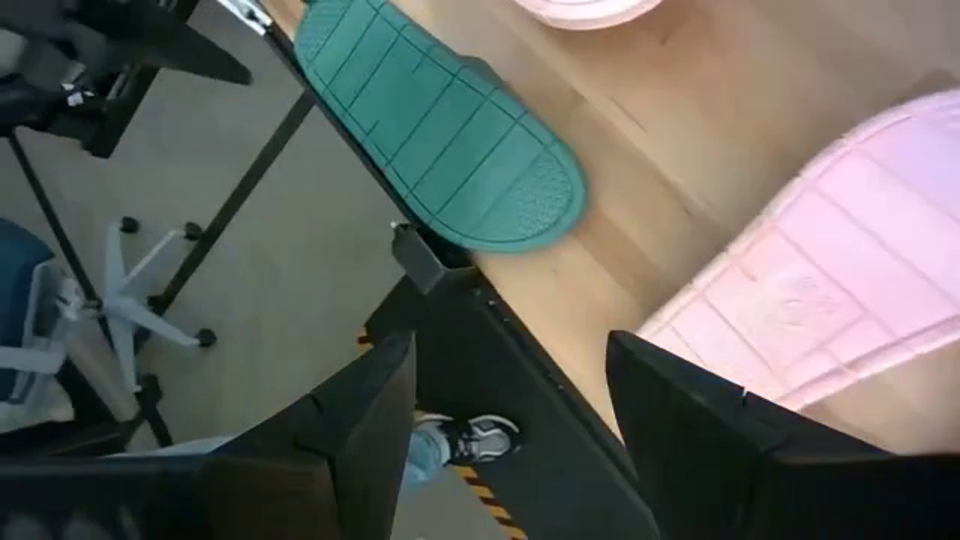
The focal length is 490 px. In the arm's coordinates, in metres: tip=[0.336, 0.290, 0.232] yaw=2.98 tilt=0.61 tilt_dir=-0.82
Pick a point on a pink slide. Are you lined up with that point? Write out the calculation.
Pink slide: at (810, 302)
Where the gripper would land if it went straight down: (669, 295)
Offset right in the picture: about 0.071 m
Offset up in the picture: about 0.002 m
Picture right, in the arm's axes = (cos(yaw), sin(yaw)) = (cos(2.98), sin(2.98)) = (-0.987, 0.161)
Picture up, in the arm's axes = (-sin(yaw), cos(yaw)) = (-0.161, -0.987)
Move = offset right * picture right + offset up * picture up = 0.071 * (-0.987, 0.161) + 0.002 * (-0.161, -0.987) = (-0.070, 0.009) m
Target = tip + move = (0.336, 0.290) + (-0.070, 0.009) = (0.266, 0.299) m
Distance to move = sqrt((-0.070)^2 + 0.009^2) = 0.071 m
Lined up (within 0.02 m)? 0.071 >= 0.02, so no
